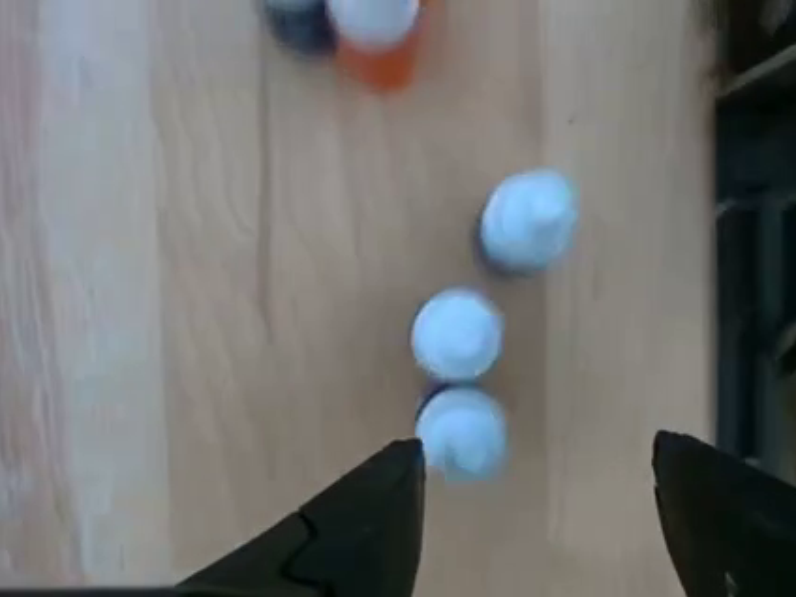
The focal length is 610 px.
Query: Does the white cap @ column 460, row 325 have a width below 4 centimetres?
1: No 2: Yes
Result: 2
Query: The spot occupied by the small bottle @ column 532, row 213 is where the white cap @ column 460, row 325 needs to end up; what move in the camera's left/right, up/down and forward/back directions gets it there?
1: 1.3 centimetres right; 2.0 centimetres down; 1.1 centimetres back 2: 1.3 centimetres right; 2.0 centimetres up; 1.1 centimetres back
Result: 2
